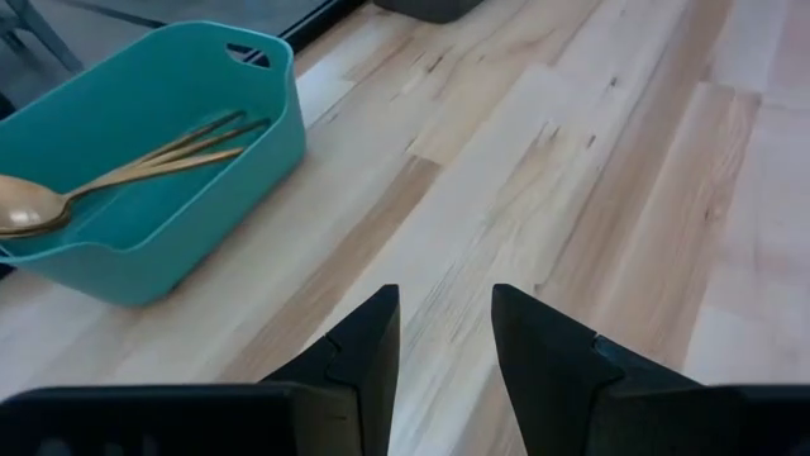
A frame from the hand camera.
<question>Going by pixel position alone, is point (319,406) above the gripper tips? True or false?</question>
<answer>False.</answer>
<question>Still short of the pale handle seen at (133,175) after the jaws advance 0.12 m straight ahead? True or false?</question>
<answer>True.</answer>
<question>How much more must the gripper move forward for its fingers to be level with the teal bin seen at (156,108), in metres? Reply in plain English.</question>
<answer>The remaining forward travel before the fingers are even with the teal bin seen at (156,108) is 0.246 m.</answer>
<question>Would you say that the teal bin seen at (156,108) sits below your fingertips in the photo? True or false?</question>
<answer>False.</answer>
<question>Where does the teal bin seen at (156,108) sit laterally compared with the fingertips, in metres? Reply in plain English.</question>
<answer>In the left-right direction, the teal bin seen at (156,108) is displaced from the claw by 0.216 m to the left.</answer>
